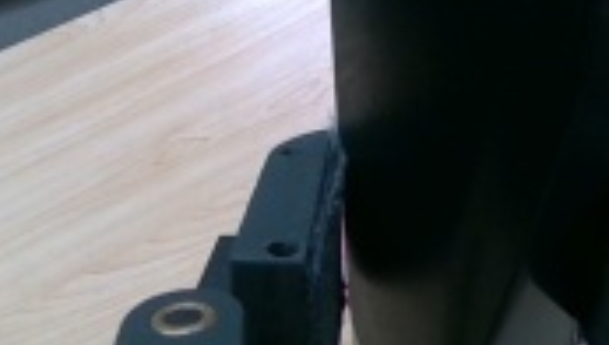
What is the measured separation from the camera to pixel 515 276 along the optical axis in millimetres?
81

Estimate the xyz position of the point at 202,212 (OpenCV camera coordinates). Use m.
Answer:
(-0.050, 0.020, 0.390)

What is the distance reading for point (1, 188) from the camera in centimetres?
43.4

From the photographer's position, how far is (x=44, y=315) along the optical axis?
364mm

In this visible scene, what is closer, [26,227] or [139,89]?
[26,227]

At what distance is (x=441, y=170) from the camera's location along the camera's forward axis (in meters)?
0.082

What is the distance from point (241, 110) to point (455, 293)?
1.195ft

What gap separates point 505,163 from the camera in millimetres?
76

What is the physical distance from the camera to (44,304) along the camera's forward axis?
368 mm

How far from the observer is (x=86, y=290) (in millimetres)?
369

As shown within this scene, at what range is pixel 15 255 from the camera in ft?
1.294

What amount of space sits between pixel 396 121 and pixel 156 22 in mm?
464

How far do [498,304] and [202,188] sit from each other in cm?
32.9

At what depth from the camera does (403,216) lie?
90 mm

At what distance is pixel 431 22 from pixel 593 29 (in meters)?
0.017

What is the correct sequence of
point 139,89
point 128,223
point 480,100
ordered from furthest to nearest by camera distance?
point 139,89 → point 128,223 → point 480,100

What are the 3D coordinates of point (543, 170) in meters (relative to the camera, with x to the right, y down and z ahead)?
(0.024, 0.000, 0.076)

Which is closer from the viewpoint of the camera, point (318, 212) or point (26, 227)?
point (318, 212)

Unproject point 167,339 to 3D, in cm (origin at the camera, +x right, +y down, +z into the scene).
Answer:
(-1.2, 1.5, 7.0)

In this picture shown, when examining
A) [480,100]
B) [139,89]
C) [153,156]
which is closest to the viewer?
[480,100]

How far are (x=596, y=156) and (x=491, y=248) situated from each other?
0.58 inches

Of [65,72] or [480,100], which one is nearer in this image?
[480,100]

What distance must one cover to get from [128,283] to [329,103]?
0.147 meters
